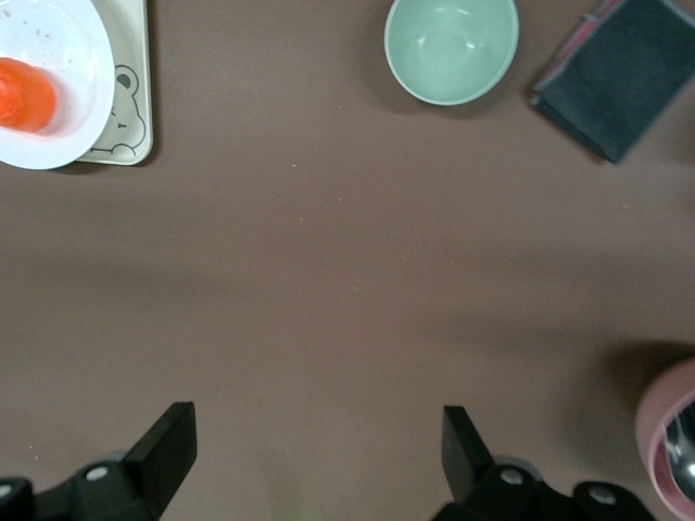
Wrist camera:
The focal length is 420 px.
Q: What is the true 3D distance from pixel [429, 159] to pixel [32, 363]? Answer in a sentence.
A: I'd say 62.3 centimetres.
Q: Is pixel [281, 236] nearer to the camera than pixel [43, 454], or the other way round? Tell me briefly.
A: Looks like pixel [281, 236].
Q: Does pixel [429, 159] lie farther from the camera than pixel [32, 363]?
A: no
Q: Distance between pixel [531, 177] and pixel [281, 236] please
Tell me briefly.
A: Best guess: 29.4 centimetres.
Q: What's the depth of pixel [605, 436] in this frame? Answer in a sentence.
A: That's 53.4 centimetres.
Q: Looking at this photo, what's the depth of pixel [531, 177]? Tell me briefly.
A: 46.2 centimetres, roughly.
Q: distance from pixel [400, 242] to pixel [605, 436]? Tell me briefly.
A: approx 36.7 centimetres
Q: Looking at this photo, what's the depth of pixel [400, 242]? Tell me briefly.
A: Approximately 49.8 centimetres.
